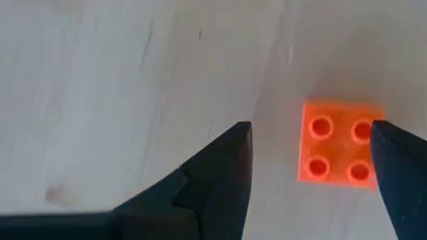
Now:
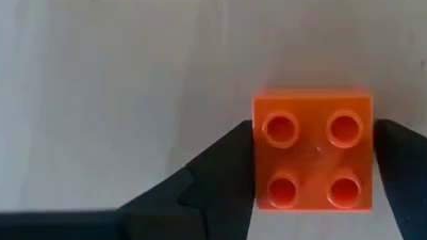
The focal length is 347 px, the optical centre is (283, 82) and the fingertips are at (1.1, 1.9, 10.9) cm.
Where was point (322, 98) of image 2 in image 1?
[351, 109]
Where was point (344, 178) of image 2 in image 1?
[360, 164]
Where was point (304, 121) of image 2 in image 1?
[337, 123]
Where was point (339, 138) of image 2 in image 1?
[360, 137]
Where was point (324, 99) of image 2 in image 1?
[353, 110]
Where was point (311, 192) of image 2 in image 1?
[337, 170]
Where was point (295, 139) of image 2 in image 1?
[330, 134]
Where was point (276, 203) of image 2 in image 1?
[312, 175]
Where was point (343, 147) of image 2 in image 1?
[361, 144]
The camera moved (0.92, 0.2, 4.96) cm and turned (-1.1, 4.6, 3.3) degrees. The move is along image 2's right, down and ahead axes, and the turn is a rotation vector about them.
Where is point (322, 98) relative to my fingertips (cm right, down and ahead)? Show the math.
In image 1: (351, 109)
Lens distortion: small
Corrected for the turn = (351, 109) rotated by (1.1, -4.6, -3.3) degrees = (324, 99)
Disparity in x = 324 − 322 = 2 px, too small to triangulate
Estimated depth ≈ 9.2 cm
Right of the camera = (x − centre x) × depth / focal length = (322 − 283) × 9.2 / 347 = 1.0 cm
Down from the camera = (y − centre y) × depth / focal length = (98 − 82) × 9.2 / 347 = 0.4 cm
From the fingertips = (right, down, depth) − fingertips = (1.0, 0.4, 9.2) − (1.1, 1.9, 10.9) = (-0.1, -1.5, -1.7) cm
Between the fingers? no
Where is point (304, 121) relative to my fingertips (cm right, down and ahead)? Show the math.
In image 1: (337, 123)
Lens distortion: too large to triangulate
Estimated depth ≈ 9.3 cm
Right of the camera = (x − centre x) × depth / focal length = (304 − 283) × 9.3 / 347 = 0.6 cm
Down from the camera = (y − centre y) × depth / focal length = (121 − 82) × 9.3 / 347 = 1.0 cm
From the fingertips = (right, down, depth) − fingertips = (0.6, 1.0, 9.3) − (1.1, 1.9, 10.9) = (-0.5, -0.9, -1.6) cm
Between the fingers? maybe
